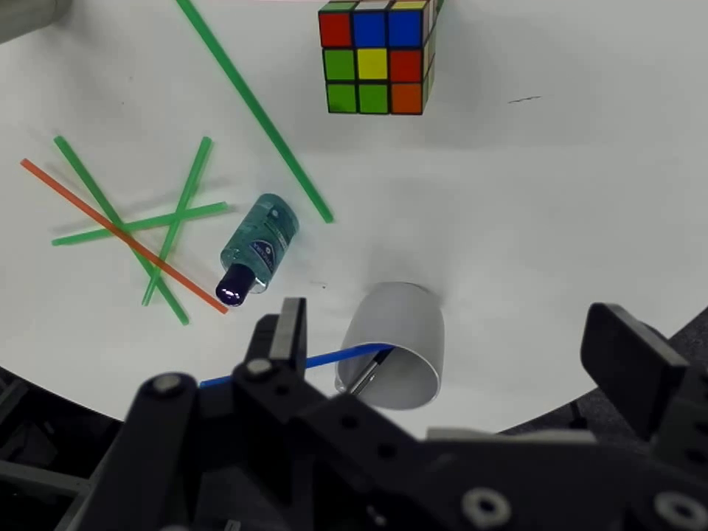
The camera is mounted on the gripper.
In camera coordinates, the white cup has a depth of 44.5cm.
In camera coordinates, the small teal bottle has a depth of 42.9cm.
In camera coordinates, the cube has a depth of 26.2cm.
